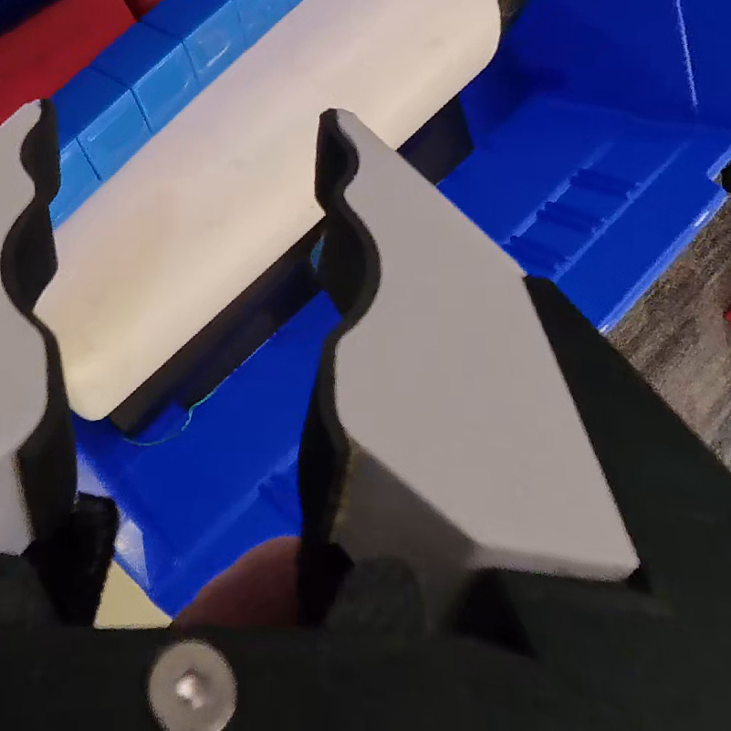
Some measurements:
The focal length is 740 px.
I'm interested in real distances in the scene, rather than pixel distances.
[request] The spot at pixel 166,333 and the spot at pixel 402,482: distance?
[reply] 5.9 inches.
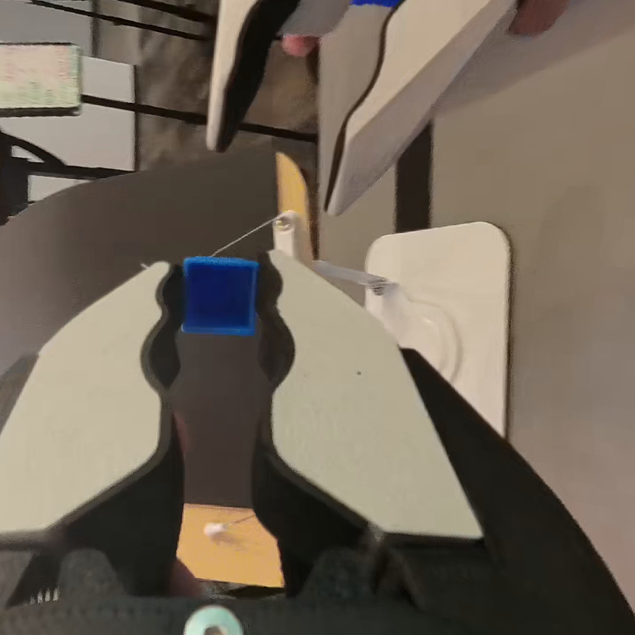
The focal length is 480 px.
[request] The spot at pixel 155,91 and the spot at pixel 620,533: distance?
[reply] 174.7 inches.
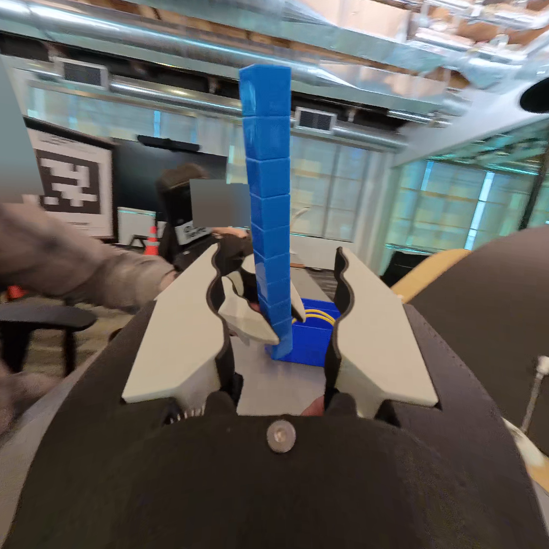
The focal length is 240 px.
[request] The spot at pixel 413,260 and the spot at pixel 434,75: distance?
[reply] 131.9 inches.
